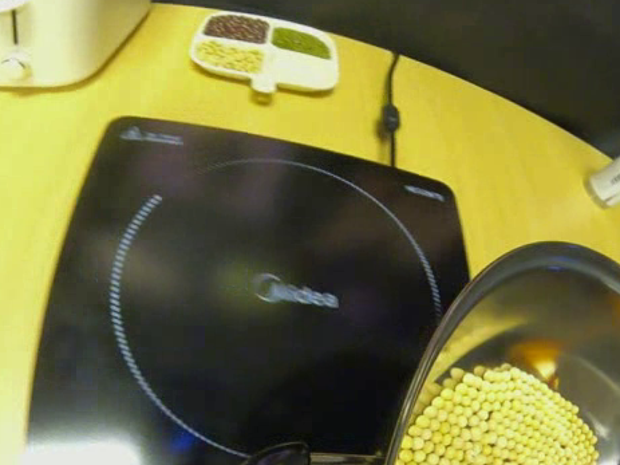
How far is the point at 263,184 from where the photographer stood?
28.5cm

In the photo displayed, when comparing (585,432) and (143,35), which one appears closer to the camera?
(585,432)

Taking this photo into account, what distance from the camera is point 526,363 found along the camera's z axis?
198 millimetres

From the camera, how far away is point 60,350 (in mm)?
190

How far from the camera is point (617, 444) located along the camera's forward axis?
18.3cm

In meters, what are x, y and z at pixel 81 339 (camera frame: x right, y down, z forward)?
(-0.121, 0.059, 0.196)

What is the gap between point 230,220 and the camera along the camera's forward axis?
0.263 metres

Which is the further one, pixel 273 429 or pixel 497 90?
pixel 497 90

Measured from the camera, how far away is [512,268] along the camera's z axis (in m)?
0.155

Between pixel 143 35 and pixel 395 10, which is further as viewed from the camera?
pixel 395 10

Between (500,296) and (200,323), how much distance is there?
0.503ft

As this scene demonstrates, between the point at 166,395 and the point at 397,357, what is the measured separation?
5.37 inches

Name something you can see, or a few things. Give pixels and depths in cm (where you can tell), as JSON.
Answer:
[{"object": "cream toaster", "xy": [63, 2]}, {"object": "divided snack dish", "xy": [264, 51], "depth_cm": 44.2}, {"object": "flat black induction cooktop", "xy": [239, 287], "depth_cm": 24.0}, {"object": "shiny steel pot", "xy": [612, 369], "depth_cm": 19.3}]

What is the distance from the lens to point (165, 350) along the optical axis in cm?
20.7

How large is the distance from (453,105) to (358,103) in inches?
6.27

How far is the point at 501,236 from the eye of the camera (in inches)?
16.58

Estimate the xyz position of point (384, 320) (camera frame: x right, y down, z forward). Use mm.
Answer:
(47, 60, 255)

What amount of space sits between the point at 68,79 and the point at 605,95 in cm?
70.7
